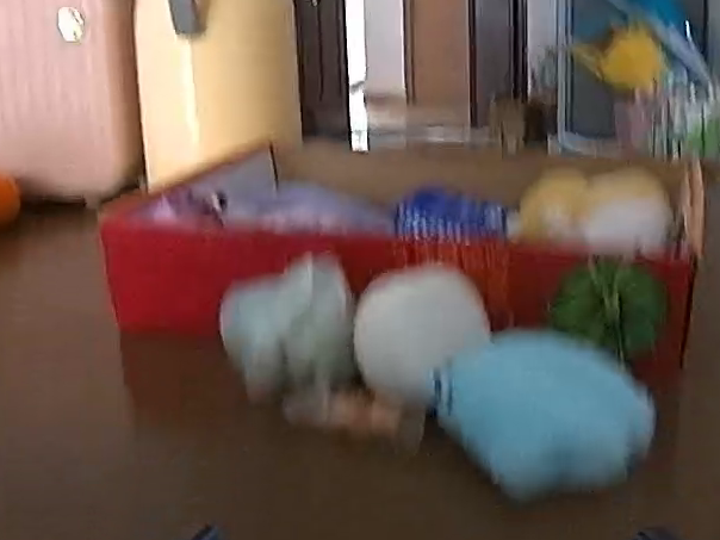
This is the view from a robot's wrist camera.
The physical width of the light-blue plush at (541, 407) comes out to 8.3 cm.
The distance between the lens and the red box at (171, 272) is 48.0 cm.
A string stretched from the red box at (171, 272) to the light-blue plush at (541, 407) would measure 23.8 cm.
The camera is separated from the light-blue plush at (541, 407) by 34.9 cm.
